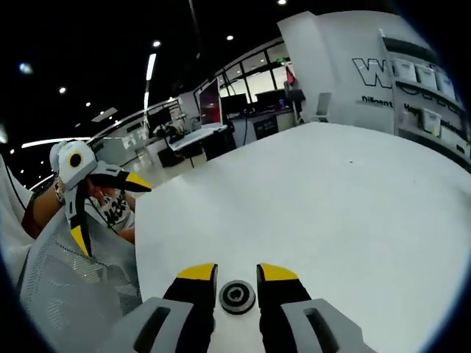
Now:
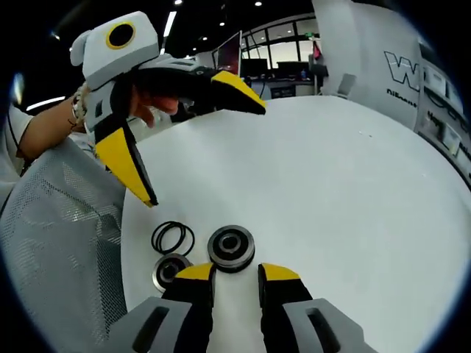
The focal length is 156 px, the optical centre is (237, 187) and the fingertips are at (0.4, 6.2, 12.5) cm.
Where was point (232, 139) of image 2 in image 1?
[223, 183]
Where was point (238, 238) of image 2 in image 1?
[241, 290]
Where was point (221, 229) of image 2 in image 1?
[228, 283]
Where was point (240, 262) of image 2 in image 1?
[245, 306]
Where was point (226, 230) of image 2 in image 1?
[232, 284]
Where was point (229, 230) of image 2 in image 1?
[234, 284]
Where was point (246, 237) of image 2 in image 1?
[247, 289]
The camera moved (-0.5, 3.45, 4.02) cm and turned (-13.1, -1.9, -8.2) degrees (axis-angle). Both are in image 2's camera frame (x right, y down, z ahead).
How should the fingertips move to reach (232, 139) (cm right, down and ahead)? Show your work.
Match in image 1: (223, 183)
Lens distortion: too large to triangulate
Depth ≈ 33.2 cm
Right of the camera ≈ -1.2 cm
Down from the camera ≈ -10.7 cm
From the fingertips = (right, down, depth) - fingertips = (-1.2, -10.7, 33.2) - (0.4, 6.2, 12.5) = (-1.6, -16.9, 20.7) cm
Would closing now pinch that exact spot? no
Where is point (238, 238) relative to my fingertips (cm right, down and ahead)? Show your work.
Match in image 1: (241, 290)
Lens distortion: too large to triangulate
Depth ≈ 13.2 cm
Right of the camera ≈ 0.1 cm
Down from the camera ≈ 4.5 cm
From the fingertips = (right, down, depth) - fingertips = (0.1, 4.5, 13.2) - (0.4, 6.2, 12.5) = (-0.3, -1.7, 0.7) cm
Would closing now pinch that exact spot? maybe
